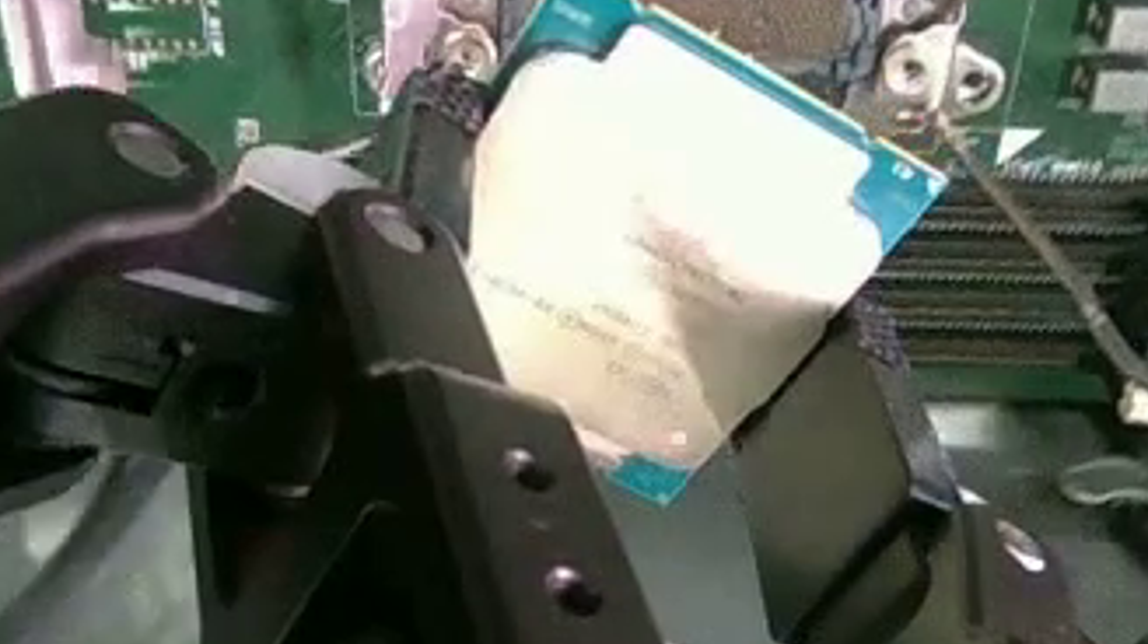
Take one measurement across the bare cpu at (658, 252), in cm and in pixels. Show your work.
True size ≈ 4.4 cm
Edges: (478, 144), (811, 344)
Size in the image = √((811 - 478)² + (344 - 144)²) = 388 px
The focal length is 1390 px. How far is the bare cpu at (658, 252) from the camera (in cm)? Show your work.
Distance from the camera = focal length × true size / size in the image = 1390 × 4.4 / 388 = 15.8 cm
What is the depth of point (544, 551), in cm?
8.2
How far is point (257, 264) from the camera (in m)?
0.112
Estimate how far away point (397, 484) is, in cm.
8.9
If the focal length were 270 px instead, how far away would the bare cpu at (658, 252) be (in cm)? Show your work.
Distance from the camera = focal length × true size / size in the image = 270 × 4.4 / 388 = 3.1 cm
